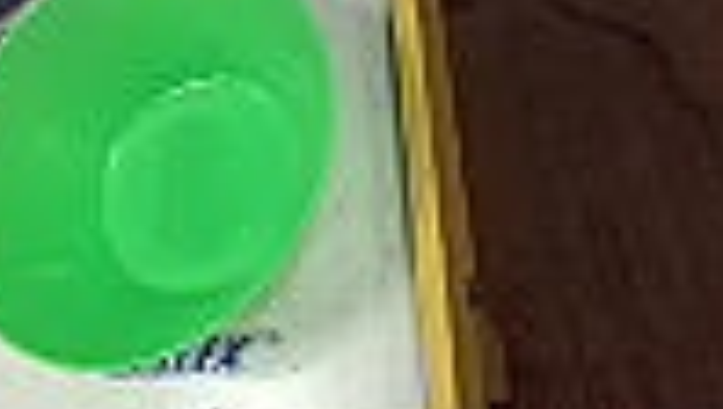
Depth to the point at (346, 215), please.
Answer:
31.4 centimetres
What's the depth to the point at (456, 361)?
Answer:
27.8 centimetres
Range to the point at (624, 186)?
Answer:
98.6 centimetres
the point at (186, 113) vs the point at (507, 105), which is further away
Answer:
The point at (507, 105)
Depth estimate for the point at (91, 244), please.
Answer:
34.3 centimetres
